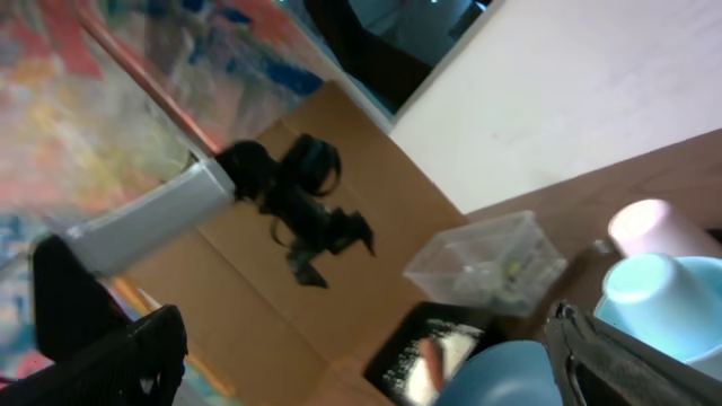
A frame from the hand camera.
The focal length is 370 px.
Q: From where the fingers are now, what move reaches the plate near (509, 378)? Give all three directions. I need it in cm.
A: right 17.1 cm / down 28.4 cm / forward 22.2 cm
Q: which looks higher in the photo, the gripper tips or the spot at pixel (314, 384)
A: the gripper tips
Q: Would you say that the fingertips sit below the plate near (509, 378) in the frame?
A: no
